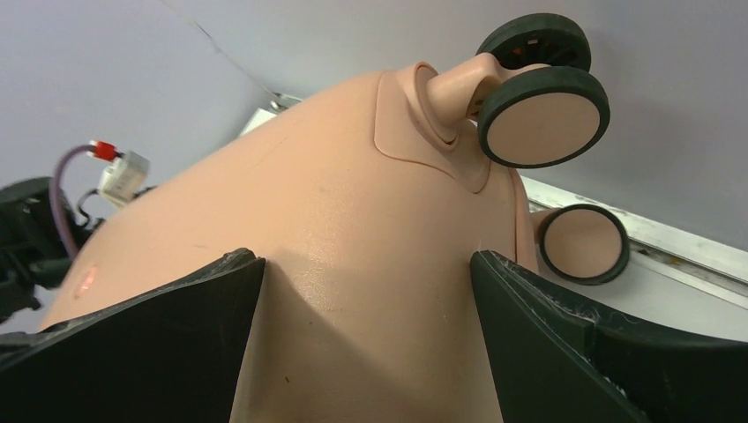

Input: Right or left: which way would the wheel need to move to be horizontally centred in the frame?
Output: left
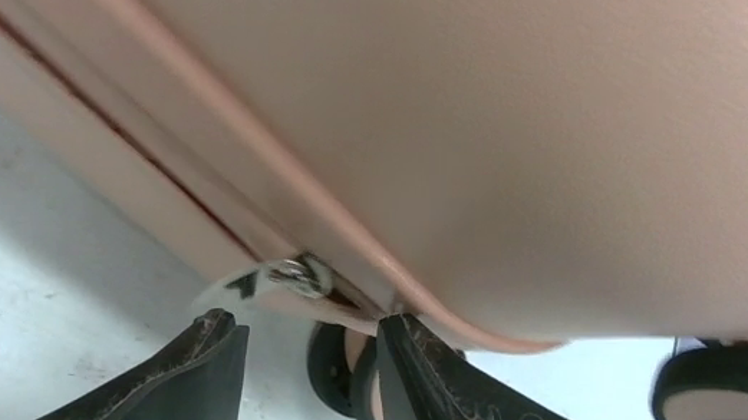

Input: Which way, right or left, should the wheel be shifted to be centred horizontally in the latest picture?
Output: left
